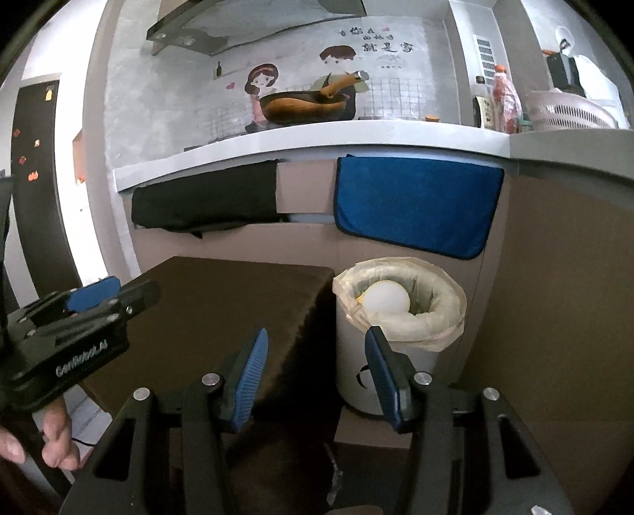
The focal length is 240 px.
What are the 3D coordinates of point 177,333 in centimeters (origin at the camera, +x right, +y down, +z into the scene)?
(-25.5, 12.0, 38.8)

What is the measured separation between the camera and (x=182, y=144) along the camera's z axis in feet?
3.51

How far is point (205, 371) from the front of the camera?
309mm

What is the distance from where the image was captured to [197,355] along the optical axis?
0.34 meters

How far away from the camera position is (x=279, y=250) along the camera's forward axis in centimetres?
64.6

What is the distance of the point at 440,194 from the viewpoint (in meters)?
0.46

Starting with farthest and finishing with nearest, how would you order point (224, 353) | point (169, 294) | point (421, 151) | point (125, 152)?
point (125, 152) > point (169, 294) > point (421, 151) > point (224, 353)

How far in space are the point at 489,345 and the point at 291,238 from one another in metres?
0.58

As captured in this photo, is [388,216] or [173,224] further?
[173,224]

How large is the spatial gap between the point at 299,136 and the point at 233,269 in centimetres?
38.2

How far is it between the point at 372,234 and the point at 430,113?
733 mm

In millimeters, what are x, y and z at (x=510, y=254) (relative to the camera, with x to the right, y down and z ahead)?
(430, -30, 413)

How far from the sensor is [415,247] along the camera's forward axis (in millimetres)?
525

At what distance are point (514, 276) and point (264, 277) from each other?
0.58 metres

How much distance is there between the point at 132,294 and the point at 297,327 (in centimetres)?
30.9

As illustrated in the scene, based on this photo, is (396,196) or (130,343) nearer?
(130,343)

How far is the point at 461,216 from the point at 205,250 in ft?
2.41

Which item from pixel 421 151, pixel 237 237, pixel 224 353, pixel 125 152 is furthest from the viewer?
pixel 125 152

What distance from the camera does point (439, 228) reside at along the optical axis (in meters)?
0.49

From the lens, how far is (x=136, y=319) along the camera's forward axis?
42.1cm

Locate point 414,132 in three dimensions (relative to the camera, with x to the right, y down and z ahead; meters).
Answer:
(0.197, -0.271, 0.405)

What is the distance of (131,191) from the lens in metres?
0.75
